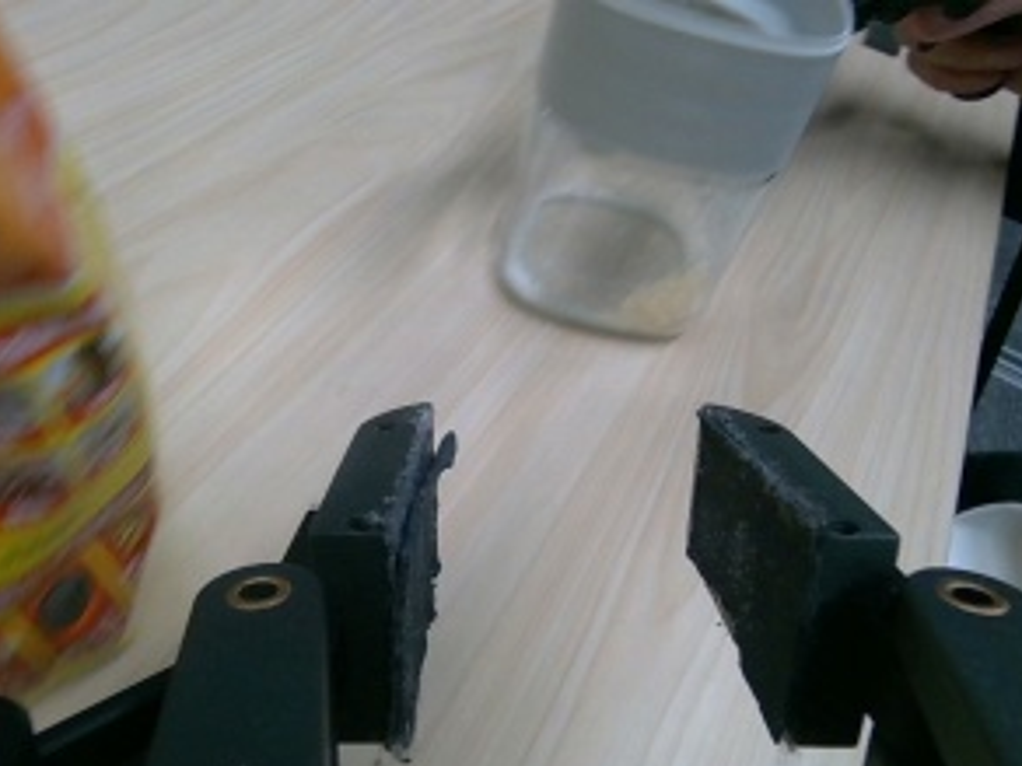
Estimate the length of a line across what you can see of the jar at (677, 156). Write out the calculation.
Physical span ≈ 6.8 cm
Edge pixels: (533, 125), (772, 177)
Apparent span = √((772 - 533)² + (177 - 125)²) = 245 px
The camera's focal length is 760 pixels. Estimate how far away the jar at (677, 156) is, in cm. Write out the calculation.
Distance = focal length × physical span / apparent span = 760 × 6.8 / 245 = 21.1 cm
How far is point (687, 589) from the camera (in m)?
0.201
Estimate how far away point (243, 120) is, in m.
0.289
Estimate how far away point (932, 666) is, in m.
0.062
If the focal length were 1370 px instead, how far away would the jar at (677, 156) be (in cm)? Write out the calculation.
Distance = focal length × physical span / apparent span = 1370 × 6.8 / 245 = 38.0 cm
